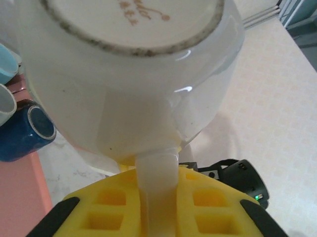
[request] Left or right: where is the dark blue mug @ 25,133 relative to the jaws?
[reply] Left, that's it.
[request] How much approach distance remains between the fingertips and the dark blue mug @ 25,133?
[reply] 19.7 cm in the pointing direction.
